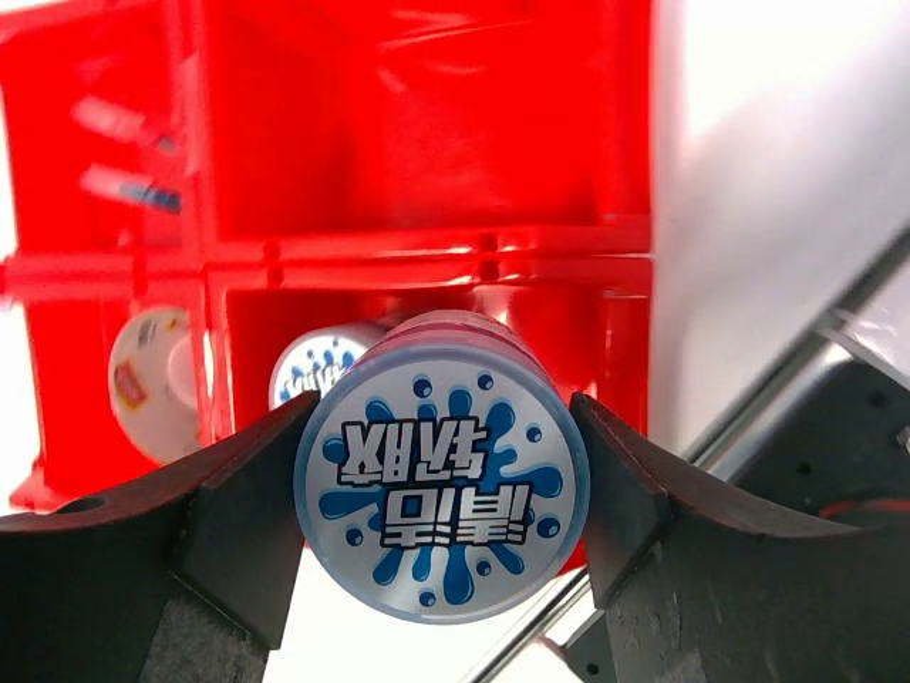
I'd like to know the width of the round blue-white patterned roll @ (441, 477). A grasp on the round blue-white patterned roll @ (441, 477) requires a jaw opening of about 2.5 in.
